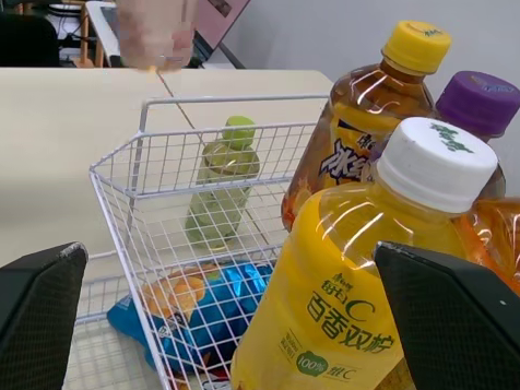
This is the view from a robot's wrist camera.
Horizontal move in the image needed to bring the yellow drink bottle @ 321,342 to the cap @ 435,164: right.
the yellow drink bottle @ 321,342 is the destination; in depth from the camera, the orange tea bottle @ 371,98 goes closer
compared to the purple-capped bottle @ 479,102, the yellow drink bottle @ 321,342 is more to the left in this shot.
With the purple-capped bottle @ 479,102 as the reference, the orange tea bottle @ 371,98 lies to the left in the picture.
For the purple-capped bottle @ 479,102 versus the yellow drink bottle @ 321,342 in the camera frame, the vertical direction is up.
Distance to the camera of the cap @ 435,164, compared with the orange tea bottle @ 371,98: closer.
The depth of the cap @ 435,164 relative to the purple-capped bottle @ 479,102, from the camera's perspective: closer.
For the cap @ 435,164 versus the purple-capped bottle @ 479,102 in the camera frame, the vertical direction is down.
